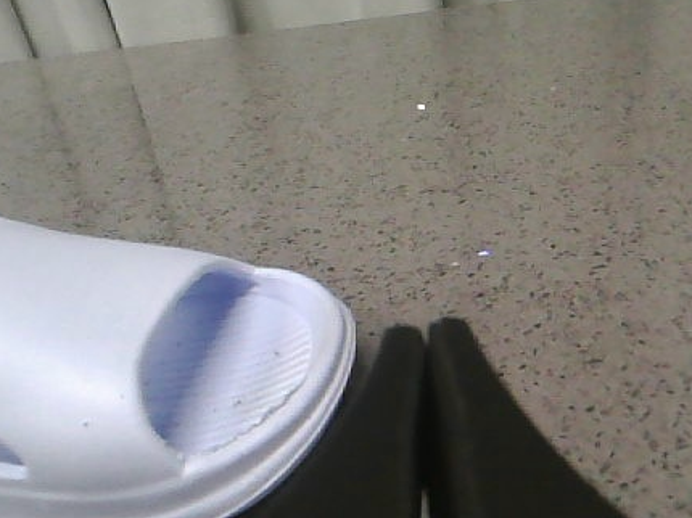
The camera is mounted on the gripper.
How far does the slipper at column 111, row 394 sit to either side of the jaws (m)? left: 0.075m
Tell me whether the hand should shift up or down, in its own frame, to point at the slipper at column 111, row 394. down
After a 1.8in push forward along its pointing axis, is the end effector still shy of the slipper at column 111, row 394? yes
